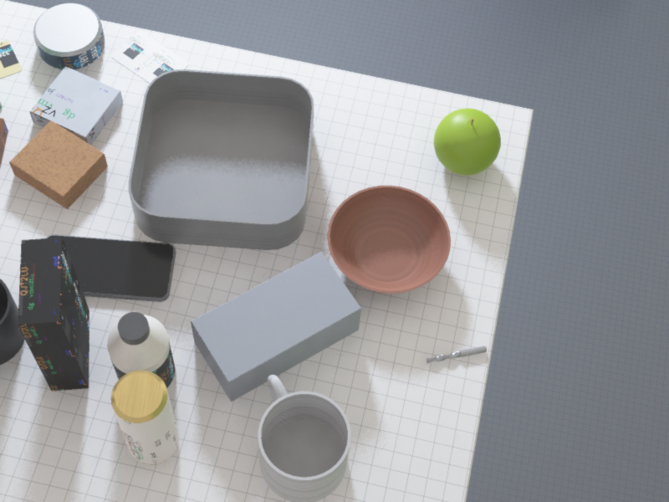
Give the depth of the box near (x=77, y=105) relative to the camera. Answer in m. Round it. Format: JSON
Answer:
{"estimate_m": 1.3}
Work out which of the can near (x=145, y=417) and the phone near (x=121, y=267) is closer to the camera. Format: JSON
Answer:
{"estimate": "can"}
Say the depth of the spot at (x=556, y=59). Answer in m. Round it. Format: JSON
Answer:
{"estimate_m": 2.4}
